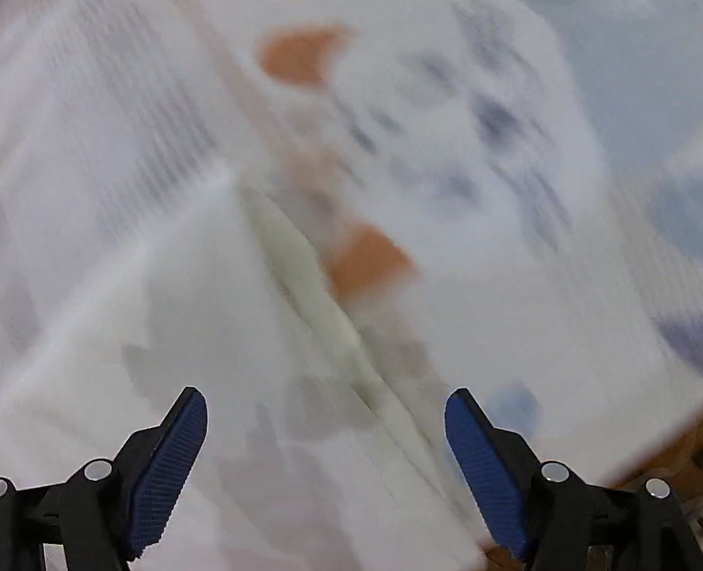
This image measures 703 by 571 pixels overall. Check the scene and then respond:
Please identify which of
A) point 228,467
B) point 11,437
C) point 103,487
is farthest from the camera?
point 11,437

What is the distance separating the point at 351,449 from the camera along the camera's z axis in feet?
0.71

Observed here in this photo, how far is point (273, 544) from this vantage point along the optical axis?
24.2cm

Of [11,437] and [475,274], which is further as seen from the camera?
[11,437]

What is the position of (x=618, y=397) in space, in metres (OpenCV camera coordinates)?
(0.168, 0.067, 0.195)

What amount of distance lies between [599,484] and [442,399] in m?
0.15

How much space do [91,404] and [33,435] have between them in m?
0.13

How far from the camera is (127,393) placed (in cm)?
22.8

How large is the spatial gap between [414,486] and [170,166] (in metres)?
0.24

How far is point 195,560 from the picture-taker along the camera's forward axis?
0.863ft

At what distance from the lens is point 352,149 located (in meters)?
0.19

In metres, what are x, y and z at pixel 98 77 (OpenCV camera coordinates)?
(-0.164, -0.140, 0.192)

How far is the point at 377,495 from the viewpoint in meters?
0.22

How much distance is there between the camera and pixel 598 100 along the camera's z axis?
16.7cm

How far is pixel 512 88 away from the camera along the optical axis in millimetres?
175

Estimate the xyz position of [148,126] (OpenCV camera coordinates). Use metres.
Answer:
(-0.118, -0.096, 0.196)

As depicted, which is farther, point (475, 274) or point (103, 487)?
point (475, 274)

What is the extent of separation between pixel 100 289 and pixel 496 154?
0.824 feet

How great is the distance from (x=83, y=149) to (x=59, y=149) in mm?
30

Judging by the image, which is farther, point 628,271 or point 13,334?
point 13,334

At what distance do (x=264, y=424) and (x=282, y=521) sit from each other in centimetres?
8.2

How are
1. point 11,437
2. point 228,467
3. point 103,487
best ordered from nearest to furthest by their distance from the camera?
point 103,487
point 228,467
point 11,437

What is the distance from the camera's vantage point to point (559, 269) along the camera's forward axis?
18.9cm
